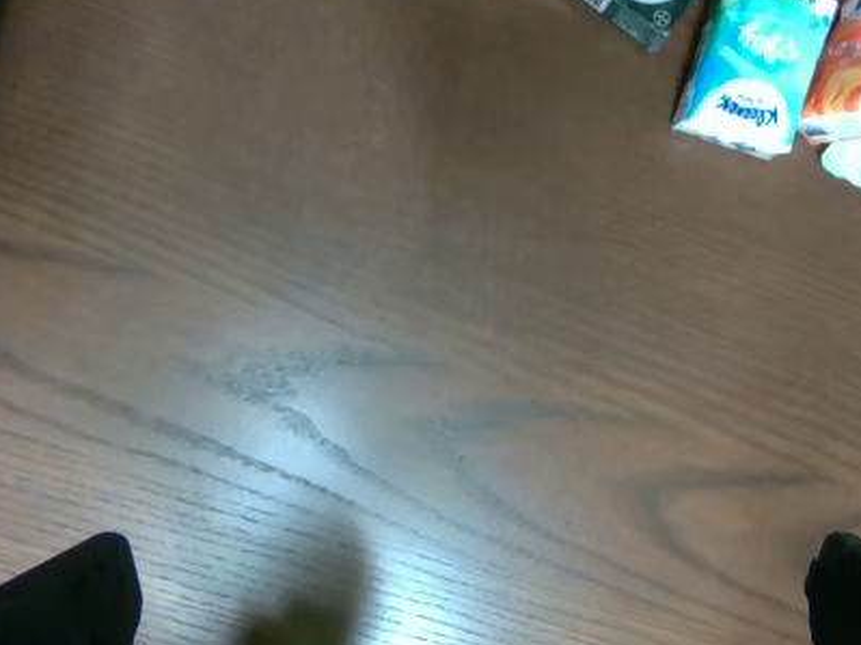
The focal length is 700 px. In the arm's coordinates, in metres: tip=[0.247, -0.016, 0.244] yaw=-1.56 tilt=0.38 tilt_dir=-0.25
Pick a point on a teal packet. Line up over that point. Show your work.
Teal packet: at (771, 20)
Spot straight below the gripper: (409, 350)
Gap right in the image ≈ 0.162 m
Gap up in the image ≈ 0.155 m
Image right, in the arm's axes = (cos(yaw), sin(yaw)) = (cos(-1.56), sin(-1.56)) = (0.011, -1.000)
Image up, in the arm's axes = (-sin(yaw), cos(yaw)) = (1.000, 0.011)
Move = gap right * image right + gap up * image up = 0.162 * (0.011, -1.000) + 0.155 * (1.000, 0.011) = (0.157, -0.160) m
New position = tip + move = (0.247, -0.016) + (0.157, -0.160) = (0.404, -0.176) m
Length of the move = sqrt(0.157^2 + (-0.160)^2) = 0.224 m
Already lined up (within 0.02 m)? 0.224 >= 0.02, so no
